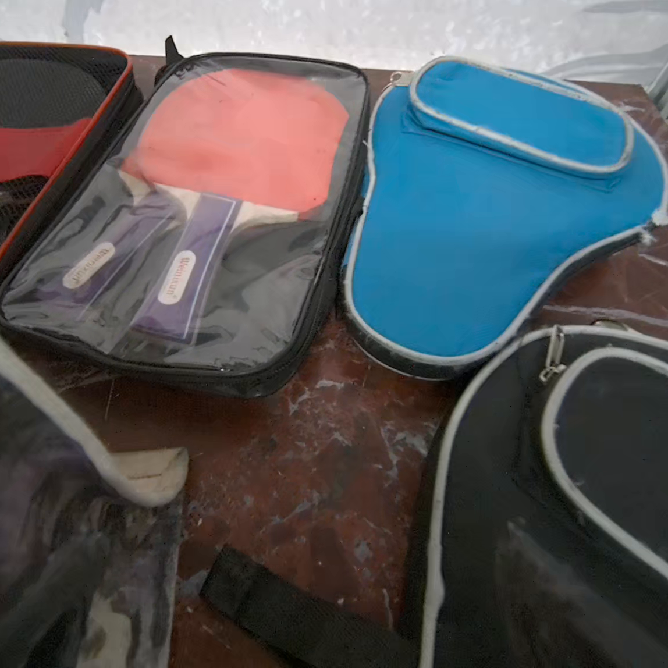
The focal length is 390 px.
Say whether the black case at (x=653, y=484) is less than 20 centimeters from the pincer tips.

Yes

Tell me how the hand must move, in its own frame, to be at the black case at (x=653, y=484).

12.9 centimeters right, 2.4 centimeters down and 4.0 centimeters forward

